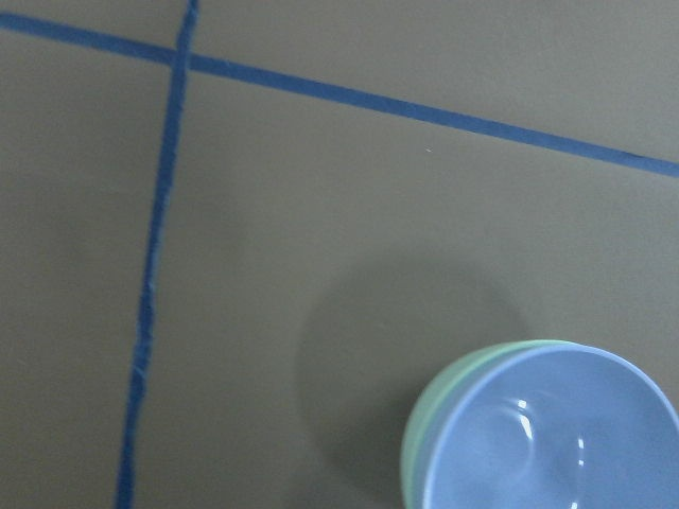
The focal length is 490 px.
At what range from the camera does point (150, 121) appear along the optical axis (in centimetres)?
28.5

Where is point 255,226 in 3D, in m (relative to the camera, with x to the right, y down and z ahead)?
(-0.051, -0.018, 0.295)

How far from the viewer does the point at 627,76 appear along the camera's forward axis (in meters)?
0.336

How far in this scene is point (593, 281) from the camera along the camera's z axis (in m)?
0.331

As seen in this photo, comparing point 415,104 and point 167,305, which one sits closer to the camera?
point 167,305

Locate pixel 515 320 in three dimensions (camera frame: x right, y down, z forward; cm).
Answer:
(11.4, 4.2, 32.1)

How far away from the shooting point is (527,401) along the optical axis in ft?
0.964

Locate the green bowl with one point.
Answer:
[418, 423]

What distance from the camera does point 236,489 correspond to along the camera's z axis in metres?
0.292

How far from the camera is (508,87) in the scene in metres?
0.322

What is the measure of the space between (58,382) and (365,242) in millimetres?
194

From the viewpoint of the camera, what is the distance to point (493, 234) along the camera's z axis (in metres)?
0.319

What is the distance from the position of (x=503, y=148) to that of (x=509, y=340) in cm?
12.5

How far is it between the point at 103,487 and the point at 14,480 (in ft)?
0.158

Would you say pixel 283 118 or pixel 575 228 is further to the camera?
pixel 575 228

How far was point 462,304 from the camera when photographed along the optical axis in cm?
31.5

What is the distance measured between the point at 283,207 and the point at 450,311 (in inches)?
4.87
